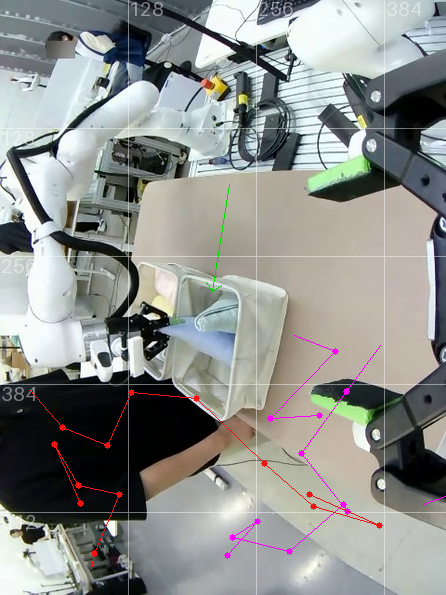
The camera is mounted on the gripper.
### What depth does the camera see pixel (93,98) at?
85.6 inches

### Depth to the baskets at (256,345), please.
26.2 inches

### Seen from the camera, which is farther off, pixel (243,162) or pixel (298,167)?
pixel (243,162)

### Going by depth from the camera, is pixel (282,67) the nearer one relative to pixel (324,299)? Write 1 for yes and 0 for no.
0

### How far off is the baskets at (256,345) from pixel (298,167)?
20.3 inches

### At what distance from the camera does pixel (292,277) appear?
27.3 inches

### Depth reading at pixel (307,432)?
25.1 inches

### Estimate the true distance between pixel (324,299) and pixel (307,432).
10.7 inches

